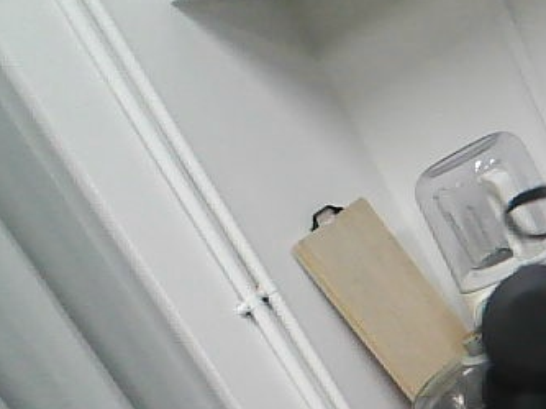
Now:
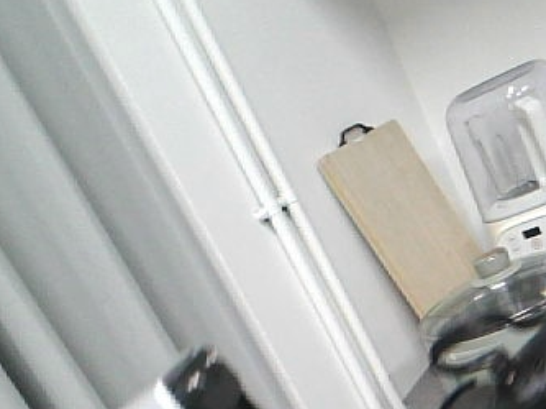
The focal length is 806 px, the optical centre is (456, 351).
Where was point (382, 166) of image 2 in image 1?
[357, 247]
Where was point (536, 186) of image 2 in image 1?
[510, 254]
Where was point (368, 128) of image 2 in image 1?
[338, 209]
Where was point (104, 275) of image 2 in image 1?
[93, 394]
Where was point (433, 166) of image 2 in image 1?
[403, 239]
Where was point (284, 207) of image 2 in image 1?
[264, 299]
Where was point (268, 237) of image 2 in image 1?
[251, 331]
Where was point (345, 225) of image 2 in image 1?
[325, 311]
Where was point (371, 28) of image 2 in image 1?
[332, 111]
